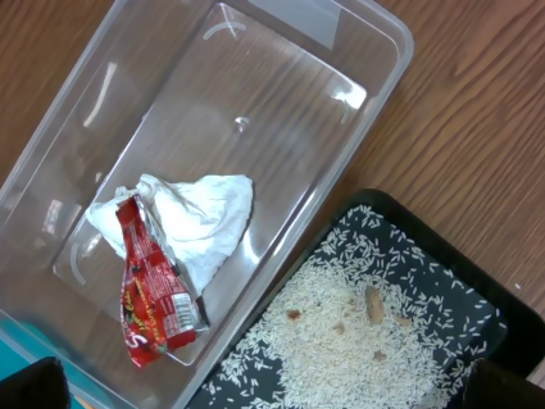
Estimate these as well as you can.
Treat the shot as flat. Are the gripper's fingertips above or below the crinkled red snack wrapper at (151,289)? below
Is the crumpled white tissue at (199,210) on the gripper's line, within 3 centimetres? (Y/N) N
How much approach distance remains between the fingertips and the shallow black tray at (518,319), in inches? 7.7 inches
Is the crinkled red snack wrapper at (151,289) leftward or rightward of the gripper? left
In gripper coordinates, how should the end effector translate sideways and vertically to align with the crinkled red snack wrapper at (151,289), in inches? 3.7 inches left and 4.5 inches down
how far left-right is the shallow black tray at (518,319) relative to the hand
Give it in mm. 199 millimetres right
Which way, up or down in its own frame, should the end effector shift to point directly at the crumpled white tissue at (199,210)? down
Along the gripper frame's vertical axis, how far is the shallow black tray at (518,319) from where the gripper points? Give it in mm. 129 millimetres down
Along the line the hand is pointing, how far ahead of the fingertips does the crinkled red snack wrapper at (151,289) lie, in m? 0.215 metres
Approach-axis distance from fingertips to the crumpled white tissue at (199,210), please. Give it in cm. 24.9 centimetres
